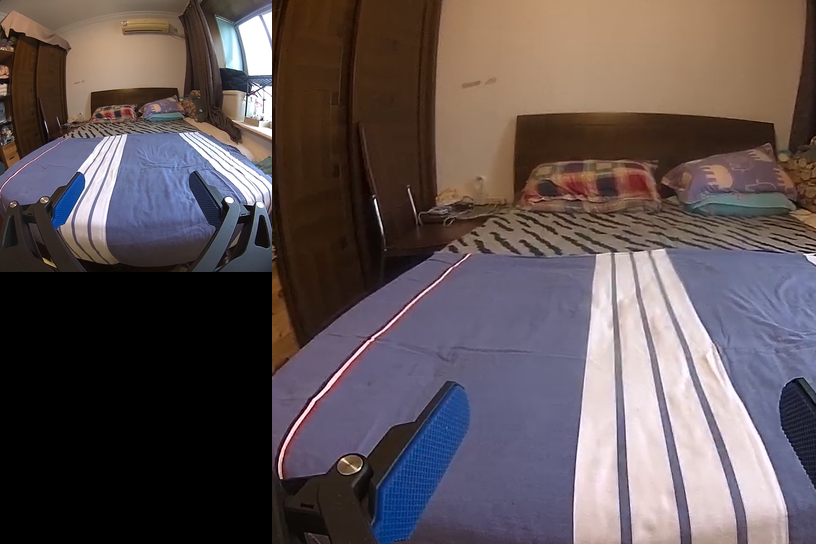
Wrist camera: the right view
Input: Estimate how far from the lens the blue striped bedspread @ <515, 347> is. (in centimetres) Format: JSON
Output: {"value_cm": 60.7}
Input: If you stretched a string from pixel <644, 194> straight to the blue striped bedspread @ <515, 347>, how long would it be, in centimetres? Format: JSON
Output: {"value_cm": 123.9}
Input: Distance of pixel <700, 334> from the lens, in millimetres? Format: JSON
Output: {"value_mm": 585}
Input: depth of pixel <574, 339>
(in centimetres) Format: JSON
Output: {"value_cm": 62.5}
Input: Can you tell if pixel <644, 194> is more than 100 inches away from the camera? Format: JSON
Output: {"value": false}
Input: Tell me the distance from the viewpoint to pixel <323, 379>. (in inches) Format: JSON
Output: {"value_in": 20.4}
